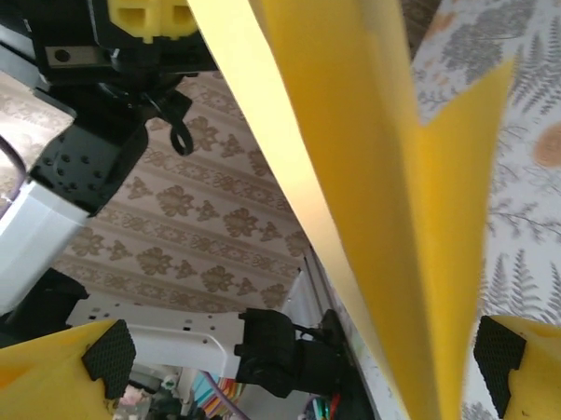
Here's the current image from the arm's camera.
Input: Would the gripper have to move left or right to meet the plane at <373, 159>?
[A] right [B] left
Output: A
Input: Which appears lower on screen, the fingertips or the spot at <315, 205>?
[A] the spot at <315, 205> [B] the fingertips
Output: B
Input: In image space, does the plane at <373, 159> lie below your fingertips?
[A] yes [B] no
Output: B
